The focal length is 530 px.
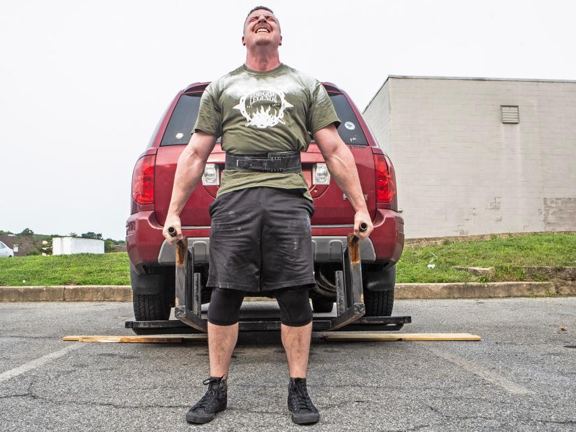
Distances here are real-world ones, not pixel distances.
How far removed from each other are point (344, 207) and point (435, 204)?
1784 cm

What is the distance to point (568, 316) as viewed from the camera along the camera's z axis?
5.62 m

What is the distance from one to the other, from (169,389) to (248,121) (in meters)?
1.40

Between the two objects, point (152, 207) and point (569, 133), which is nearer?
point (152, 207)

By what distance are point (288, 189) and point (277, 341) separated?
7.20 feet

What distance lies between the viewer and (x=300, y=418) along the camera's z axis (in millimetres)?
2152

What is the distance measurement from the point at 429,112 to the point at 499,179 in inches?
147

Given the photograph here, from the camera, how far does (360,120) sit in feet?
12.4

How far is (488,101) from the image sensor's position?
2074cm

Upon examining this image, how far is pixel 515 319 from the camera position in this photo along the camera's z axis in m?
5.47

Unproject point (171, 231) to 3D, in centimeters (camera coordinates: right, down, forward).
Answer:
(-53, 7, 244)

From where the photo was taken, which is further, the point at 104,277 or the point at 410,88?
the point at 410,88

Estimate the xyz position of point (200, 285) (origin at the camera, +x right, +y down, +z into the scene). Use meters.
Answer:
(-0.48, 0.38, 2.92)

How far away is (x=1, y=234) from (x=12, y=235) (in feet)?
14.6

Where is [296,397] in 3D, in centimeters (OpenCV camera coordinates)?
(4, 78, 229)

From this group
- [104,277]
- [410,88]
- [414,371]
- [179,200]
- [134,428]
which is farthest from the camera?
[410,88]

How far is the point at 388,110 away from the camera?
20.6 meters

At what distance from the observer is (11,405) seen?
238cm

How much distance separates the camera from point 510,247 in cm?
1137

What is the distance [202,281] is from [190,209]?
0.57 meters

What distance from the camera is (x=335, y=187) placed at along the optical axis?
3363mm

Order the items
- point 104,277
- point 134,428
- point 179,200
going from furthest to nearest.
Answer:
point 104,277 → point 179,200 → point 134,428

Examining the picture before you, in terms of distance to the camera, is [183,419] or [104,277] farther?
[104,277]
